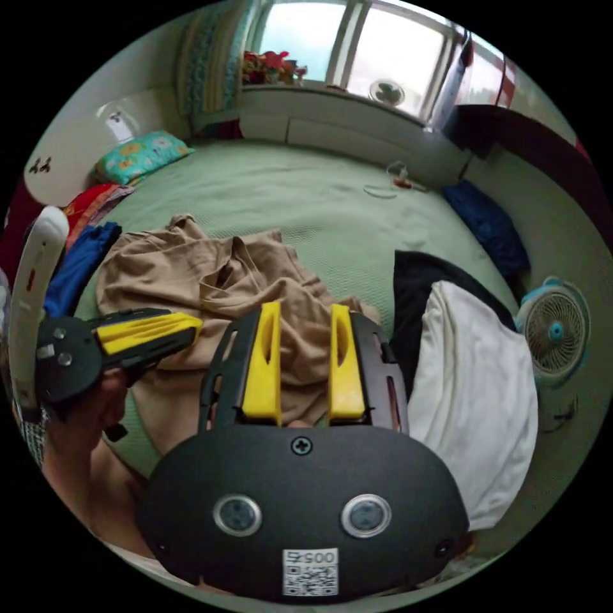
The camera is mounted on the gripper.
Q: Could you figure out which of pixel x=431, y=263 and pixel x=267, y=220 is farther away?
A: pixel x=267, y=220
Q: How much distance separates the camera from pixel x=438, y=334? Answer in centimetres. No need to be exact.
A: 15
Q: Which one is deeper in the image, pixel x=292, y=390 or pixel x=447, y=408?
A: pixel x=292, y=390
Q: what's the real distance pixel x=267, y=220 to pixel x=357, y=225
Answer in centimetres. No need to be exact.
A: 24
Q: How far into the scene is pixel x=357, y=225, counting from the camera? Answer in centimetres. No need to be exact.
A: 45
